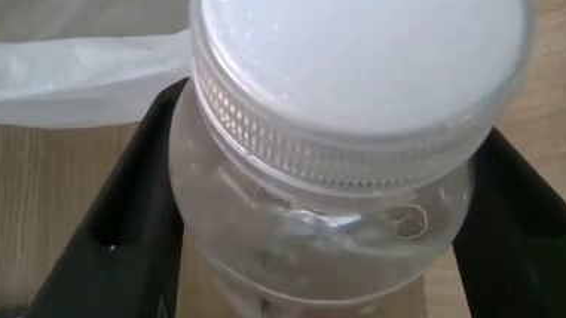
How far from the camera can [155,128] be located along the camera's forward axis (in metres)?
0.101

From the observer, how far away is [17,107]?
16.4 cm

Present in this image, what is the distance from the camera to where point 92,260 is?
3.06 inches

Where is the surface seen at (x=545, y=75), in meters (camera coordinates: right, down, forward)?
(0.187, -0.060, 0.347)

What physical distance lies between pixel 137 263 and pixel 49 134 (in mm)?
186

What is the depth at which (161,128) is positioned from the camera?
10.1 centimetres

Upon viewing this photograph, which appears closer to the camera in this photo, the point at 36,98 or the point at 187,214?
the point at 187,214

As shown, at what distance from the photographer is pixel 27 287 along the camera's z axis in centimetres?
22.2

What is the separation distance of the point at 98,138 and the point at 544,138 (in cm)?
29.6

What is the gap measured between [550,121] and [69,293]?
351mm

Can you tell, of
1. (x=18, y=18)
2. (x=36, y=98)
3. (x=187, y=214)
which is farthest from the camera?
(x=18, y=18)

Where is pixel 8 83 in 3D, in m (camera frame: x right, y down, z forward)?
(-0.092, -0.025, 0.156)

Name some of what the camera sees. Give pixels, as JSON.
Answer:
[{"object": "jar", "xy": [333, 137]}]

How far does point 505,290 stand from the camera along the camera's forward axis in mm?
83

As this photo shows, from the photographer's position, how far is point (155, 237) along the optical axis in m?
0.083

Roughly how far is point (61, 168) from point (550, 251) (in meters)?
0.221

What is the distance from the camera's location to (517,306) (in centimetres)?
7.9

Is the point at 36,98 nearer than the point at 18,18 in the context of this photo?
Yes
